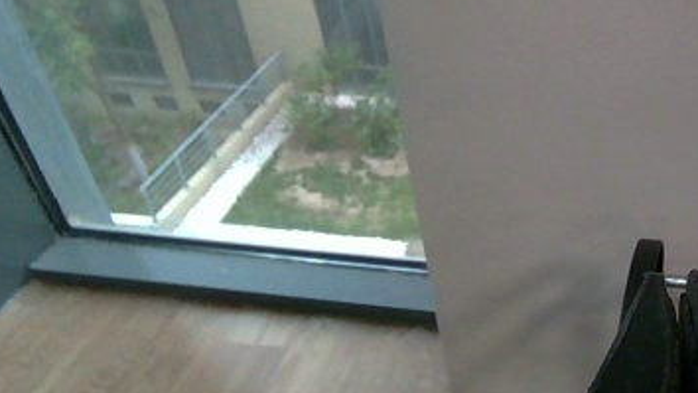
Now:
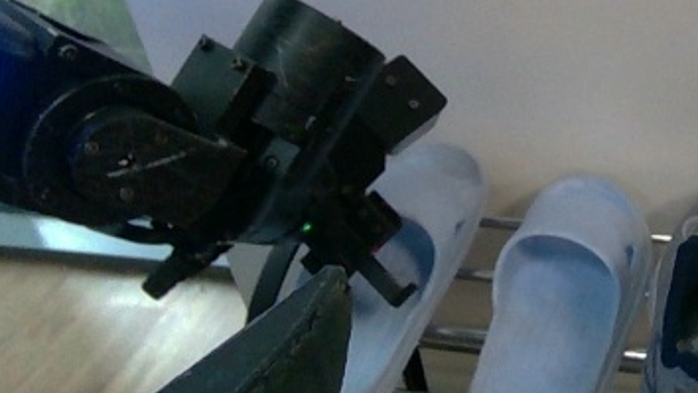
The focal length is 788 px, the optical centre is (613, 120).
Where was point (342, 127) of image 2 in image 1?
moved
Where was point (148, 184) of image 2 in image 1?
moved
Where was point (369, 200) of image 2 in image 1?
moved
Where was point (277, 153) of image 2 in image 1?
moved
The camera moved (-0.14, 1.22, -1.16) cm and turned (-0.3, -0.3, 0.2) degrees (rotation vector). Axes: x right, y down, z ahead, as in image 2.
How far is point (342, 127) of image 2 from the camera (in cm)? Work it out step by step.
Same point in image 1: it moved, so can't triangulate
Depth ~ 33.4 cm
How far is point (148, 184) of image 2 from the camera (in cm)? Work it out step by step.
Same point in image 1: it moved, so can't triangulate
Depth ~ 28.6 cm
